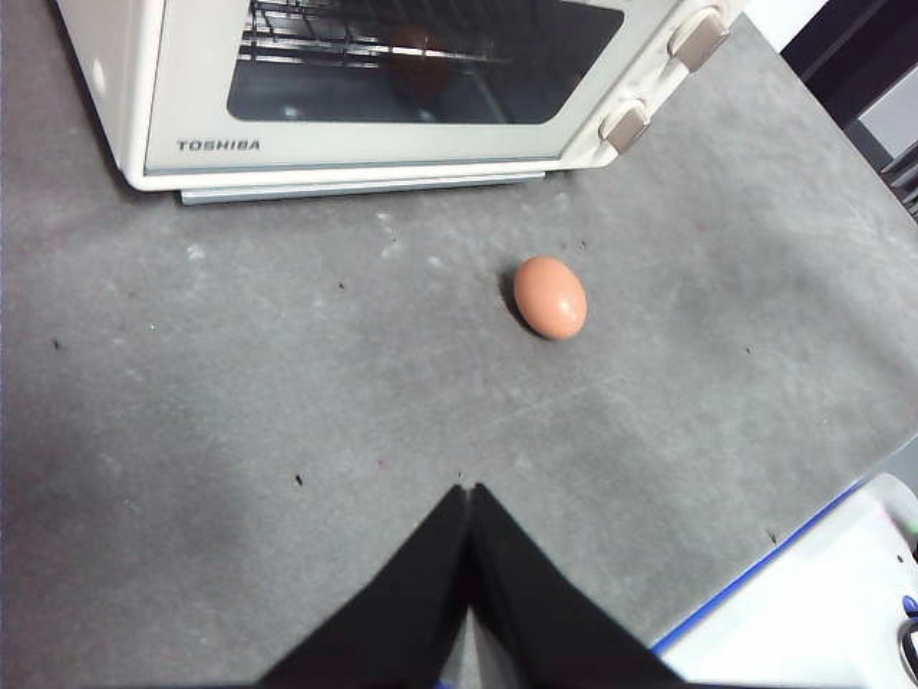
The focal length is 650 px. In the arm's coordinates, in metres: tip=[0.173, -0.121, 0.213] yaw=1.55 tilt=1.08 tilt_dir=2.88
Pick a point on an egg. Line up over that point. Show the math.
Egg: at (552, 297)
Spot straight below the gripper: below the picture
Error right in the picture ≈ 0.132 m
Error up in the picture ≈ 0.238 m
Picture right, in the arm's axes = (cos(yaw), sin(yaw)) = (cos(1.55), sin(1.55)) = (0.021, 1.000)
Picture up, in the arm's axes = (-sin(yaw), cos(yaw)) = (-1.000, 0.021)
Move = error right × picture right + error up × picture up = 0.132 × (0.021, 1.000) + 0.238 × (-1.000, 0.021) = (-0.235, 0.137) m
Target = tip + move = (0.173, -0.121) + (-0.235, 0.137) = (-0.062, 0.016) m
Distance to move = √((-0.235)² + 0.137²) = 0.272 m
Lined up to begin with (within 0.02 m)? 0.272 ≥ 0.02, so no
